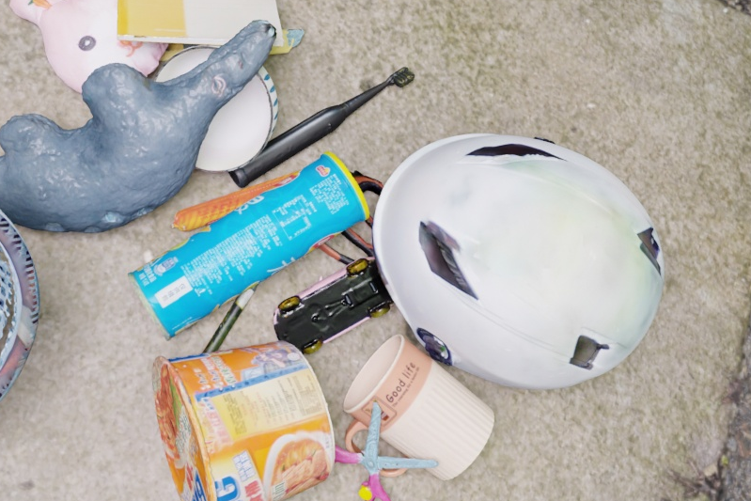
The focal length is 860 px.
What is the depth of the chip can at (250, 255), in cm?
76.3
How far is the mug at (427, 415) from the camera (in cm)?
76.6
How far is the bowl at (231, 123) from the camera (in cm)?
79.3
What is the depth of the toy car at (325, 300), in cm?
79.5
